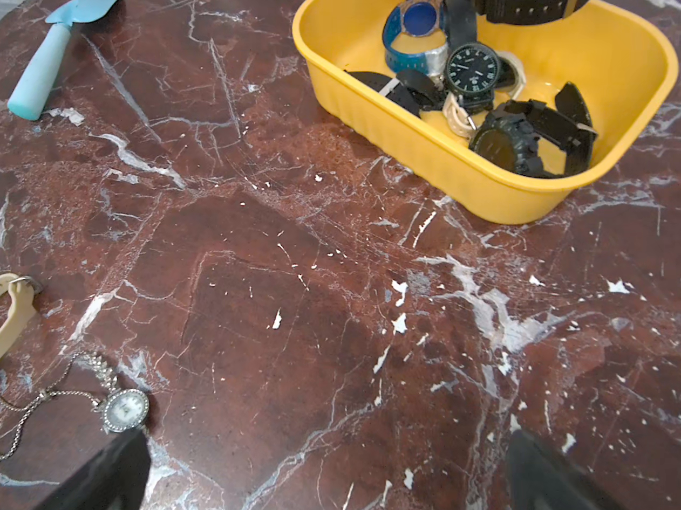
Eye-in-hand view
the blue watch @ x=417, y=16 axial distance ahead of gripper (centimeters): 32
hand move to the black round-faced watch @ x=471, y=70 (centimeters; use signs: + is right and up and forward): (11, 7, 24)
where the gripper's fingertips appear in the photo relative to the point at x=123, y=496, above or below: above
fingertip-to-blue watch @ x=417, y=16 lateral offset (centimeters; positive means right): 8
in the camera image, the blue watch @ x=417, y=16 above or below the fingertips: above
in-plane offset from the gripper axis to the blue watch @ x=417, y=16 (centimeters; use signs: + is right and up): (8, 11)
